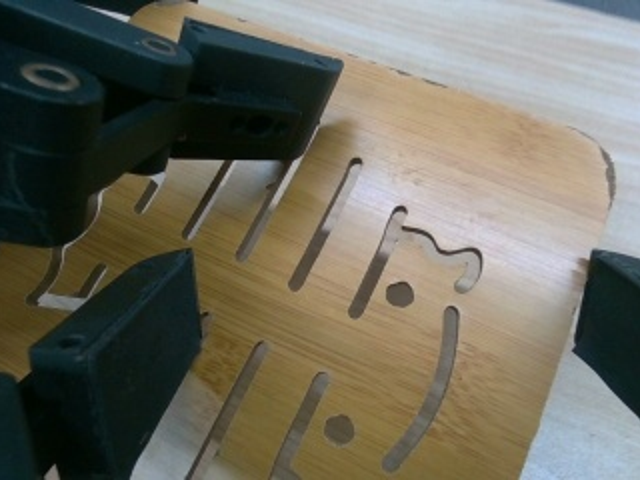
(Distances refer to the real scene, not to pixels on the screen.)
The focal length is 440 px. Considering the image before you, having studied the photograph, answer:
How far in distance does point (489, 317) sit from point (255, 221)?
53 millimetres

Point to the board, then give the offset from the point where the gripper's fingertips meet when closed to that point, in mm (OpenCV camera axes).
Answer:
[489, 201], offset (19, -17, -23)

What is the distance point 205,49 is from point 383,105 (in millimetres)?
44

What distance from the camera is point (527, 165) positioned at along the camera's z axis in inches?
3.53

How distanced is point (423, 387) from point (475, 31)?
22.9 centimetres

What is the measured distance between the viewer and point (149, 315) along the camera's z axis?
69mm

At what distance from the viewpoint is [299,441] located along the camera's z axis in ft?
0.270

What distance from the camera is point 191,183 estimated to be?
101 millimetres

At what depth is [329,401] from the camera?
0.084m

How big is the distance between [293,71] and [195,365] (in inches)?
2.42

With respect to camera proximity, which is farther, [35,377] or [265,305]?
[265,305]

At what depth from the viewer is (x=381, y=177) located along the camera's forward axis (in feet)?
0.308

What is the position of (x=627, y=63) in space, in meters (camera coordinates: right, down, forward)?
(0.166, -0.096, 0.222)

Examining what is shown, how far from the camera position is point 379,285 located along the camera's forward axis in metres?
0.088

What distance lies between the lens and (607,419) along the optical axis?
14.2 cm

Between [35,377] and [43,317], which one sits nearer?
[35,377]

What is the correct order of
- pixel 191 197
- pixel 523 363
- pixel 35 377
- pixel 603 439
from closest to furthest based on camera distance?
pixel 35 377 < pixel 523 363 < pixel 191 197 < pixel 603 439

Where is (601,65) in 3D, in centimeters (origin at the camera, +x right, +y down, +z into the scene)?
(15.2, -9.5, 22.2)
